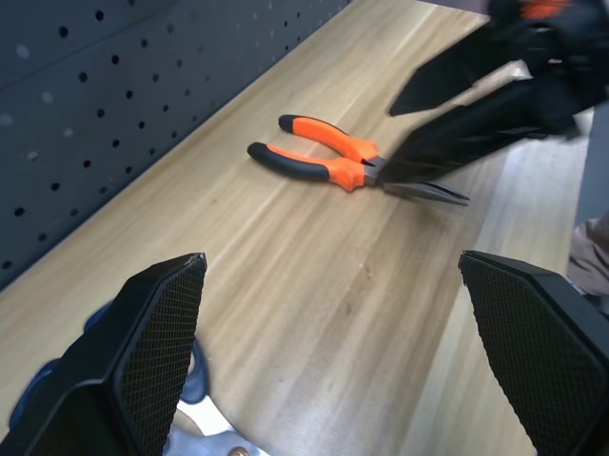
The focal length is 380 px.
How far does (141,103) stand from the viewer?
10.46 inches

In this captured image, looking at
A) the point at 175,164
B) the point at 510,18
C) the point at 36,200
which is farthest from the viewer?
the point at 175,164

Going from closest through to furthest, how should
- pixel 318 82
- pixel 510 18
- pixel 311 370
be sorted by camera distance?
pixel 510 18, pixel 311 370, pixel 318 82

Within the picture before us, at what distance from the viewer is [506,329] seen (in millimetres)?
82

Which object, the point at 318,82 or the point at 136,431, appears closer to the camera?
the point at 136,431

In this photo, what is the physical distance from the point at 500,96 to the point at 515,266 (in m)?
0.10

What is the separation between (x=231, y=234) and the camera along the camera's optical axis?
0.798ft

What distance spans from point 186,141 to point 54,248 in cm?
12.3

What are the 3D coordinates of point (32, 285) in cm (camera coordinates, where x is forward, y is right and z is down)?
(21.7, -15.9, 3.3)

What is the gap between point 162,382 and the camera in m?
0.07

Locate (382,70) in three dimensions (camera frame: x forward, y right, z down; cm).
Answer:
(37.0, 7.8, -15.9)

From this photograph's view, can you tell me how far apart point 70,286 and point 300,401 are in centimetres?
14.9

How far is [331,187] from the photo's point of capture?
26.9 cm

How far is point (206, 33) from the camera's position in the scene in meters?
0.30

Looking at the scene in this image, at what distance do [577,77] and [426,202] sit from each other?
122 mm

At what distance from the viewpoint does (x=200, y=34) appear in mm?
290

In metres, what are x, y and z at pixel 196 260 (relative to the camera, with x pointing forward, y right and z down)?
(0.096, -0.027, 0.008)

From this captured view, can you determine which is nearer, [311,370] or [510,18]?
[510,18]

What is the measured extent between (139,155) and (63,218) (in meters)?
0.07

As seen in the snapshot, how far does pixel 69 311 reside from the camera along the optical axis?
0.21 meters

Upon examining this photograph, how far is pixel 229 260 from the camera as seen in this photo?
0.23m

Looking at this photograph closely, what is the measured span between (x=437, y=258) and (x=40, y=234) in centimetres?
25.5

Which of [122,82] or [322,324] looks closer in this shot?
[322,324]
